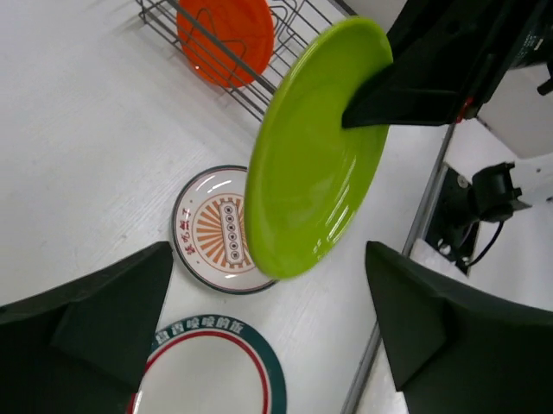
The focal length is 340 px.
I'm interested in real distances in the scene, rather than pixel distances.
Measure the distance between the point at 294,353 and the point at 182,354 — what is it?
14.6cm

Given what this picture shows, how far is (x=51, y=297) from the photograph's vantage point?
86mm

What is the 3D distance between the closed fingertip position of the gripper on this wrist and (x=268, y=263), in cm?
2.8

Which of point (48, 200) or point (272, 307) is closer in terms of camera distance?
point (48, 200)

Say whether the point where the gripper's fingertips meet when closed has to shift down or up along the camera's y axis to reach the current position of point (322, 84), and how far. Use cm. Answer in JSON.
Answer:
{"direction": "up", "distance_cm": 8.3}

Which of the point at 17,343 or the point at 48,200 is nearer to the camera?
the point at 17,343

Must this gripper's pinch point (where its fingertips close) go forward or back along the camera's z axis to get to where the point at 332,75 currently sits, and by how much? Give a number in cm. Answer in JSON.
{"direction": "forward", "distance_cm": 2.8}

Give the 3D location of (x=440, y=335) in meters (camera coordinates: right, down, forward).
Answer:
(0.038, 0.029, 0.079)

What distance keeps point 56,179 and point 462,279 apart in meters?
0.660

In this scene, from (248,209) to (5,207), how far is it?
1.192 ft

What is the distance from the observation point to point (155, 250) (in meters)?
0.131

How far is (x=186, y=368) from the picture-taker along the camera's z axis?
1.273ft

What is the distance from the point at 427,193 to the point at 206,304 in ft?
1.538

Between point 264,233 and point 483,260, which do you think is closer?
point 264,233

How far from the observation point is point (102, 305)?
0.300ft

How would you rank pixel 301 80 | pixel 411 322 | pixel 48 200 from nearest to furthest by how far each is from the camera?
pixel 411 322 < pixel 301 80 < pixel 48 200

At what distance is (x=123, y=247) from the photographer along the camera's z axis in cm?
40.4

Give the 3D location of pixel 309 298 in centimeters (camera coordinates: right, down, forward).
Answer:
(4.4, 12.4, 48.3)

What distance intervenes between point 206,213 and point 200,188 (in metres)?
0.036

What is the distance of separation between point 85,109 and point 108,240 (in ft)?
0.583

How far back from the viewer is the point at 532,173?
19.48 inches

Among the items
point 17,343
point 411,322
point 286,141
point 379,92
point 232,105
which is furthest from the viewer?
point 232,105

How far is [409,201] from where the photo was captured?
0.628m

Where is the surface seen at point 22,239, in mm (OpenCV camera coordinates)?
(-280, 30, 365)

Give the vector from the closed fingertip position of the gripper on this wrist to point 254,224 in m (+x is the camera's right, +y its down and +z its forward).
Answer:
(-0.005, -0.010, 0.004)

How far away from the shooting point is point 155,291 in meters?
0.131

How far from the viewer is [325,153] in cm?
21.2
